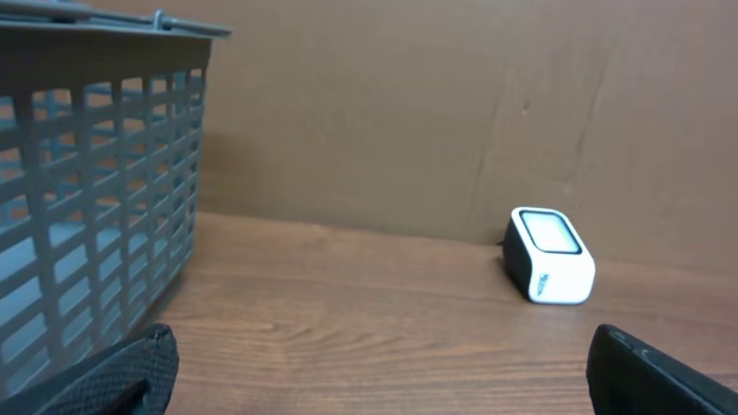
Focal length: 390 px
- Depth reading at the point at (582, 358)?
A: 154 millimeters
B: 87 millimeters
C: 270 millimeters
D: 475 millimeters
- B
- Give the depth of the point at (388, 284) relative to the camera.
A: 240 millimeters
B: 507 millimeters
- B
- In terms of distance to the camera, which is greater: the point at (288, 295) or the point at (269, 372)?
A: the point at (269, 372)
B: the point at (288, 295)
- B
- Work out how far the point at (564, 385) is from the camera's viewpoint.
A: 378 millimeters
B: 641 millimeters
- A
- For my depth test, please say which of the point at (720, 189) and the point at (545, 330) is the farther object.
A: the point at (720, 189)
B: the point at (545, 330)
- A
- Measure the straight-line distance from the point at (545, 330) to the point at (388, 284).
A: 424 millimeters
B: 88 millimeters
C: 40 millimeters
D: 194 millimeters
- D
